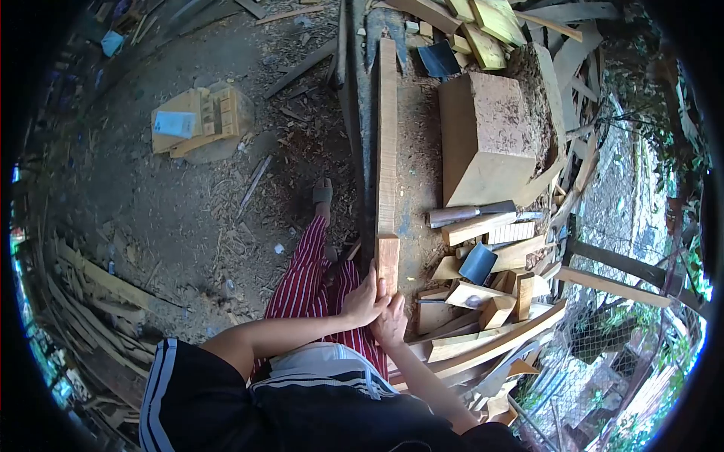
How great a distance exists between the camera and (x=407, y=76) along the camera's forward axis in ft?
1.553

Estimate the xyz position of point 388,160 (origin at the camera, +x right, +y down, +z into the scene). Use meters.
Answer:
(0.052, -0.145, 0.487)

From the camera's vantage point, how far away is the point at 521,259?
0.596m

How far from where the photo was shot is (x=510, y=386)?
2.435 feet

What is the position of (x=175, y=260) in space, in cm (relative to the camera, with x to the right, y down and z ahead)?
(-116.4, 20.8, 106.0)

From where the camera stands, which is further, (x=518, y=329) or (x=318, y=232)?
(x=318, y=232)

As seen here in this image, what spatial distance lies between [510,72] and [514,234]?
1.557ft

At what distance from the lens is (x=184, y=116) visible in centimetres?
55.4

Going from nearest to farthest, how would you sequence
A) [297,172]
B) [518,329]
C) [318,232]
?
[518,329]
[318,232]
[297,172]

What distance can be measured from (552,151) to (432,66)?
14.93 inches

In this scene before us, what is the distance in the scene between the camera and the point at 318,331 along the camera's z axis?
40.0 cm

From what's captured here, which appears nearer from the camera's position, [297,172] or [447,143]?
[447,143]

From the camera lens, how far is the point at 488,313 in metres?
0.522

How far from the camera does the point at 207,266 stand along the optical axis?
3.620 ft

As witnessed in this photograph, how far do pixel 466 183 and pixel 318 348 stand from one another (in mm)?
446

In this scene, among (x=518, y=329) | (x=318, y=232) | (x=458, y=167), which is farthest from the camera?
(x=318, y=232)

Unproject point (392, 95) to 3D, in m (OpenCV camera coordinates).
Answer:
(0.062, -0.288, 0.448)

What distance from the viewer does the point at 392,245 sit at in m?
0.488

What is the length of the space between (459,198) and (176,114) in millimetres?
942

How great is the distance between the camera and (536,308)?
565 mm

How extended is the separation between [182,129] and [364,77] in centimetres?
64.6

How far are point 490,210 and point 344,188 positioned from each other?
737mm

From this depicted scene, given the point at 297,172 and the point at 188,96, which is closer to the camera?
the point at 188,96
